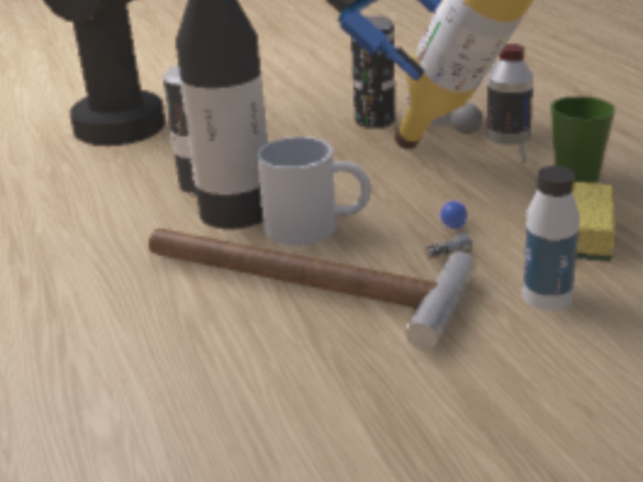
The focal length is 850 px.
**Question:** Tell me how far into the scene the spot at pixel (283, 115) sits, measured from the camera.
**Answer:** 43.7 in

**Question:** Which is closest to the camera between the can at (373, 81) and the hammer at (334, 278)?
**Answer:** the hammer

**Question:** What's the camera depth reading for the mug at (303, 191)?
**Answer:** 31.5 in

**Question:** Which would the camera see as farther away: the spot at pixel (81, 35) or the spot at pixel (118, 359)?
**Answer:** the spot at pixel (81, 35)

